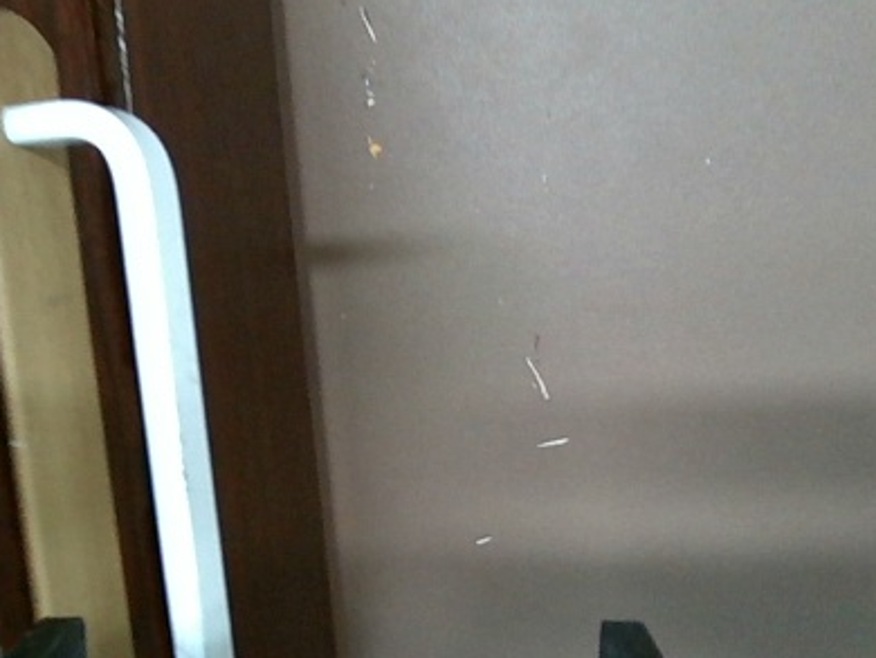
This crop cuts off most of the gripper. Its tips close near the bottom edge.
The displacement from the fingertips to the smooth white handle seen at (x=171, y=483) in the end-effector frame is 0.04 m left, 0.03 m up and 0.02 m forward.
